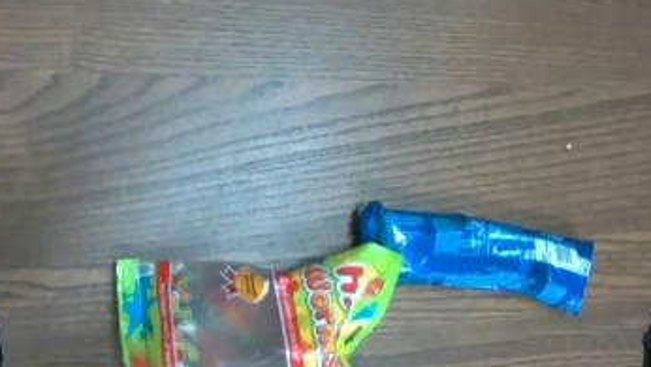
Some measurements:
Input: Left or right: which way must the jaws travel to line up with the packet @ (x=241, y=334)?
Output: left
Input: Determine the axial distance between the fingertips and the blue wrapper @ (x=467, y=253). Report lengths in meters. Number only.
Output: 0.266
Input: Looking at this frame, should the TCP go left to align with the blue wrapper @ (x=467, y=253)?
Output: No.
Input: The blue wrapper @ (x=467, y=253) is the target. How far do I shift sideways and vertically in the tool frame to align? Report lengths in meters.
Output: 0.106 to the right, 0.193 down
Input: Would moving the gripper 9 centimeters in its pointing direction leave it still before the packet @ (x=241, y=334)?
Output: Yes.
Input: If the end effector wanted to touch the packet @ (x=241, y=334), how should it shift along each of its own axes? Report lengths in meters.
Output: 0.042 to the left, 0.201 down, 0.200 forward
